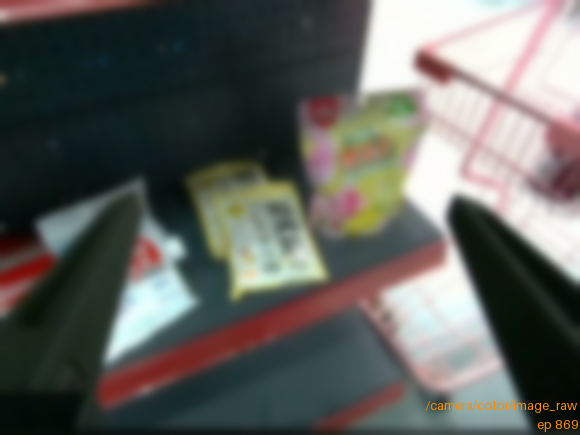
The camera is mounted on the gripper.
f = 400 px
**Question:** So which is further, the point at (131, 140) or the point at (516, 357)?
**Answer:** The farther one is the point at (131, 140).

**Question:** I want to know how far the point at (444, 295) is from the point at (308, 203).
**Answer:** Around 694 mm, point to point.

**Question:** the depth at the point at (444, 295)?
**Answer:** 1152 mm, roughly.

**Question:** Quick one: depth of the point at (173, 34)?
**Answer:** Its depth is about 533 mm.

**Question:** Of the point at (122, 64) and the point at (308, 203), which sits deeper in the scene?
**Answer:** Farther: the point at (308, 203)

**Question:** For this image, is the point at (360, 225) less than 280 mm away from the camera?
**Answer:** No

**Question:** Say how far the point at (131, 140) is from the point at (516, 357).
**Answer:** Straight line: 598 mm.

